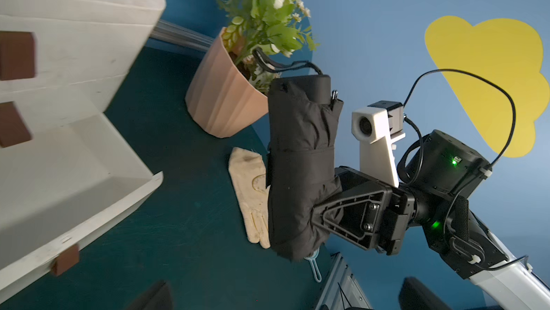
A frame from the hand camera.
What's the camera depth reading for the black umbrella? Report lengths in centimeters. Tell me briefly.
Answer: 19.5 cm.
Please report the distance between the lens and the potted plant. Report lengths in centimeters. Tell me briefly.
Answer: Looks like 48.8 cm.
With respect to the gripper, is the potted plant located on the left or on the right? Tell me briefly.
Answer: Left, that's it.
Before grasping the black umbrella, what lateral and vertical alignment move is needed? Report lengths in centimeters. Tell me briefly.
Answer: Approximately 1.3 cm right and 2.5 cm up.
